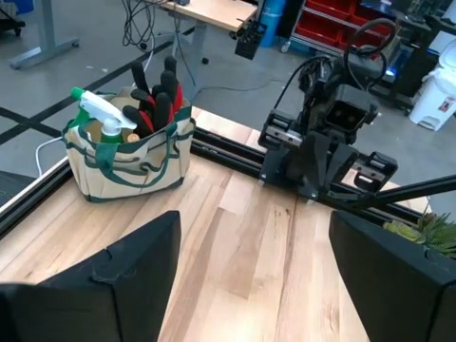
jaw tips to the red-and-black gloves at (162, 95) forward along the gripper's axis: 13.9 inches
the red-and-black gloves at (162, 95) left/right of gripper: Left
